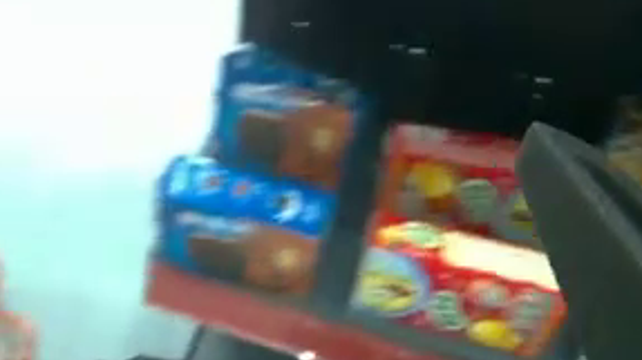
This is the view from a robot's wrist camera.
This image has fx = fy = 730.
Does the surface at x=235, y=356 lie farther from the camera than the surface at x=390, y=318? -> Yes.
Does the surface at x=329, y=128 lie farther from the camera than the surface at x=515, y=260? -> Yes.
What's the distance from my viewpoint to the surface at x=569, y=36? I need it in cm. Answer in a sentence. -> It's roughly 63.7 cm from the lens.
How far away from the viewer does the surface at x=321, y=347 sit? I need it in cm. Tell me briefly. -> Maybe 64.3 cm.
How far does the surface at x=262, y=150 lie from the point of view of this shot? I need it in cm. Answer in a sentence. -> That's 70.2 cm.
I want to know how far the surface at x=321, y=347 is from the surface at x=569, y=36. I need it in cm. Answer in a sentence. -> I get 32.5 cm.
